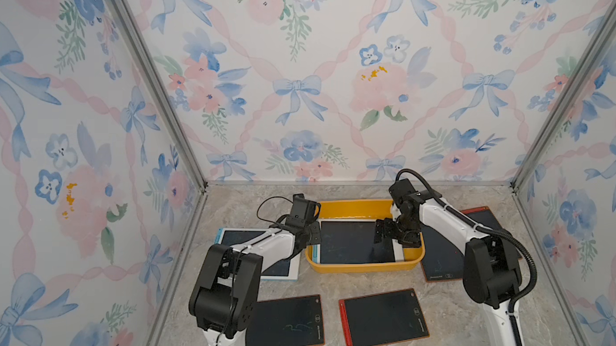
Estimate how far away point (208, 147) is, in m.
1.140
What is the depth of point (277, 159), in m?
1.186
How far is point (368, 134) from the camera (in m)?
1.104
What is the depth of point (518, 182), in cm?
123.7
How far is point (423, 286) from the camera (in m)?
0.972
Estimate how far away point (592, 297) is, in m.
0.899
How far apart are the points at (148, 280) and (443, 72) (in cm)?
102.7
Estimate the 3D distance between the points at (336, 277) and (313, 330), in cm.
17.1
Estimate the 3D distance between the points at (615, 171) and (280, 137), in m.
0.945
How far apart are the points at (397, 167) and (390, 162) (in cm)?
3.8
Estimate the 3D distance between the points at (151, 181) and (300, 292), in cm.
53.9
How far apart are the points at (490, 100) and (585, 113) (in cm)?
25.4
